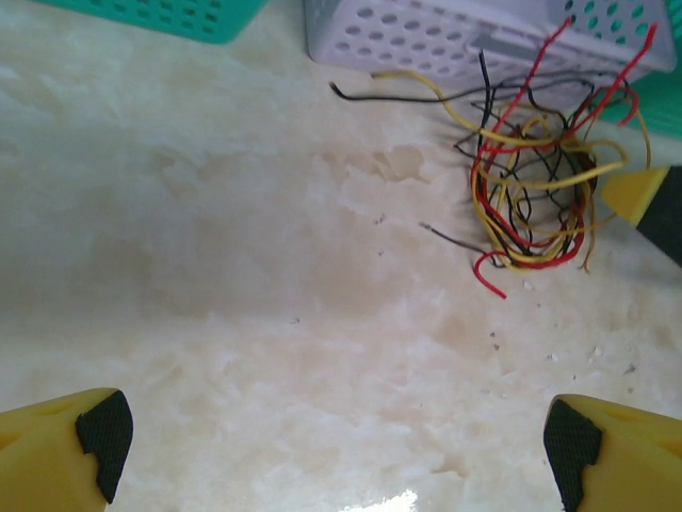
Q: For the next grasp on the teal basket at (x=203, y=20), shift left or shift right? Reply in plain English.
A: To line up with the teal basket at (x=203, y=20), the gripper must shift left.
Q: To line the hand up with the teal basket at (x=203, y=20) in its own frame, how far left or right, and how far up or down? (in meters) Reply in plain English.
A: In the end effector's frame, pointing the fingers straight at the teal basket at (x=203, y=20) calls for a shift of 0.069 meters to the left and 0.088 meters up.
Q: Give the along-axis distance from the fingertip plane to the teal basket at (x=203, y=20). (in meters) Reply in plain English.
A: In the gripper's forward direction, the gap from the tips to the teal basket at (x=203, y=20) measures 0.174 meters.
